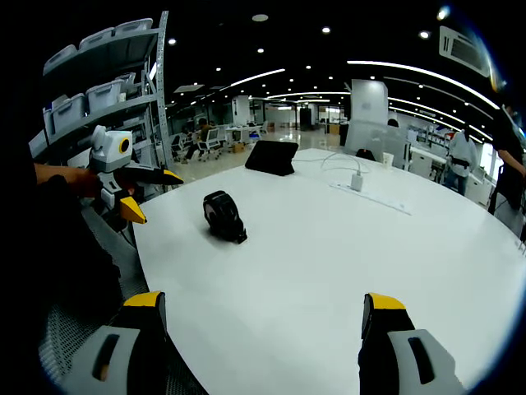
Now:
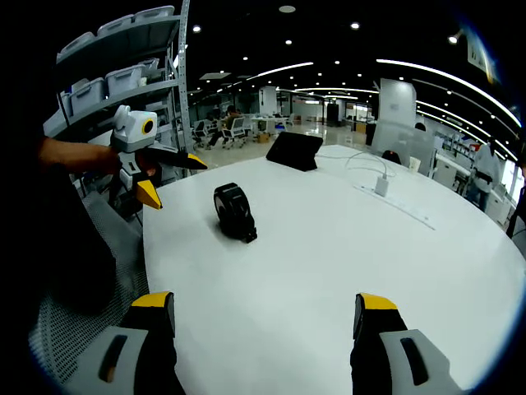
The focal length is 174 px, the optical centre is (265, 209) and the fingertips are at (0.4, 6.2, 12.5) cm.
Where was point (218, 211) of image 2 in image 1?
[208, 218]
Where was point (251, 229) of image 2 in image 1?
[241, 230]
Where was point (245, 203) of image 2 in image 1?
[234, 207]
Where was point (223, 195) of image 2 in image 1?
[212, 202]
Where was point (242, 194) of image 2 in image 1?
[230, 200]
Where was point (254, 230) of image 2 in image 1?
[244, 231]
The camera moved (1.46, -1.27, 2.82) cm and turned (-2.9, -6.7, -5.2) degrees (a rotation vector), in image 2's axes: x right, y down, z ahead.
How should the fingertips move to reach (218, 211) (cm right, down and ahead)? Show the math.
Match in image 1: (208, 218)
Lens distortion: too large to triangulate
Depth by eye ~ 33.6 cm
Right of the camera ~ -9.3 cm
Down from the camera ~ 0.4 cm
Offset = (right, down, depth) - fingertips = (-9.3, 0.4, 33.6) - (0.4, 6.2, 12.5) = (-9.7, -5.8, 21.1) cm
Is that point where the fingertips would close? no
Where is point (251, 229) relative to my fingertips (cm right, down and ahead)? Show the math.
Match in image 1: (241, 230)
Lens distortion: small
Without the rotation = (241, 230) rotated by (2.9, 6.7, 5.2) degrees = (260, 220)
Disparity in x = 260 - 251 = 9 px, too small to triangulate
Depth by eye ~ 31.1 cm
Right of the camera = (x - centre x) * depth / focal length = (251 - 265) * 31.1 / 174 = -2.5 cm
Down from the camera = (y - centre y) * depth / focal length = (229 - 209) * 31.1 / 174 = 3.6 cm
Offset = (right, down, depth) - fingertips = (-2.5, 3.6, 31.1) - (0.4, 6.2, 12.5) = (-2.9, -2.6, 18.6) cm
Is that point where the fingertips would close? no
